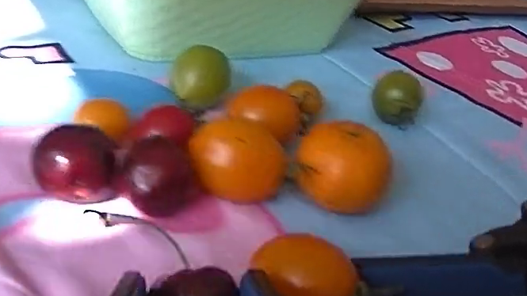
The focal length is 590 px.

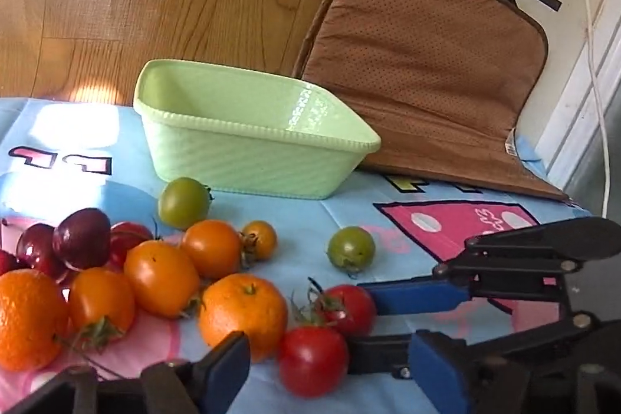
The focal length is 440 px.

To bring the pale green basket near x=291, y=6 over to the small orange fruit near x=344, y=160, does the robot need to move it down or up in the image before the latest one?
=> down
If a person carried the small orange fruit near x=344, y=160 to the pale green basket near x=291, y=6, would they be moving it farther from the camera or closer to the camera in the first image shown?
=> farther
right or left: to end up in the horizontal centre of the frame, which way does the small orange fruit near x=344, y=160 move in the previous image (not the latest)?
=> left
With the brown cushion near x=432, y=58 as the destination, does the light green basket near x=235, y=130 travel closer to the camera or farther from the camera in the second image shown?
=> farther
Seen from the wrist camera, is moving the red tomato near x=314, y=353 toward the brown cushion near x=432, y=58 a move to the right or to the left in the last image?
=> right
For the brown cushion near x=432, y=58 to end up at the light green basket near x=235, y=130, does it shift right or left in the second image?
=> left
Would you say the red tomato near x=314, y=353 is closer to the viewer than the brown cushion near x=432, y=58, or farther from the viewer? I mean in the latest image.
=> closer
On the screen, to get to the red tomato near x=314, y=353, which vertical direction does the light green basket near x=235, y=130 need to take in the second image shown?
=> down
